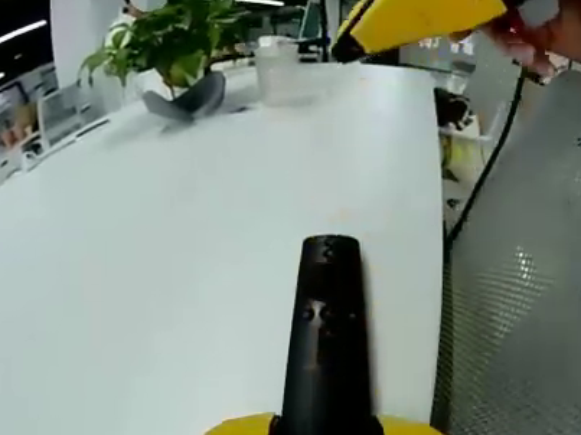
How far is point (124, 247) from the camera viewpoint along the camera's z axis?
24.0 cm

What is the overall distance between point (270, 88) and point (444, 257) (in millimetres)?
485

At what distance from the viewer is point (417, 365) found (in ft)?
0.421

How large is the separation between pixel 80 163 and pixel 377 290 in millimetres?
598

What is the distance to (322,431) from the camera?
0.291 ft

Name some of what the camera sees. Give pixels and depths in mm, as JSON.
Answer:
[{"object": "slim black plastic remote", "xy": [325, 349], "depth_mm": 118}, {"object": "white table", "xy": [98, 267], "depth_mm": 223}]

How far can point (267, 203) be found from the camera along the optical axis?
0.269 metres

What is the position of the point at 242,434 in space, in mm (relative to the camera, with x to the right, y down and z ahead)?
(-18, 68, 79)

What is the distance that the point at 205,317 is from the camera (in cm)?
17.0

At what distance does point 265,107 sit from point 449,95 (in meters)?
0.914

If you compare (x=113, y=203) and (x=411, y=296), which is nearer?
(x=411, y=296)

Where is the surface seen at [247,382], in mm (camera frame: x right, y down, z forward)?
(-23, 80, 133)

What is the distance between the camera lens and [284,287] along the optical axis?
0.604 ft

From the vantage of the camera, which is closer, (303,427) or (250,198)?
(303,427)

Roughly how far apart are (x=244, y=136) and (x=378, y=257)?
310 millimetres

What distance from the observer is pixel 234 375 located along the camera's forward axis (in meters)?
0.137

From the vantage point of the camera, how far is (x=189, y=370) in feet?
0.460

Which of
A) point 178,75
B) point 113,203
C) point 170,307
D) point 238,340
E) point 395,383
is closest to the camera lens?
point 395,383
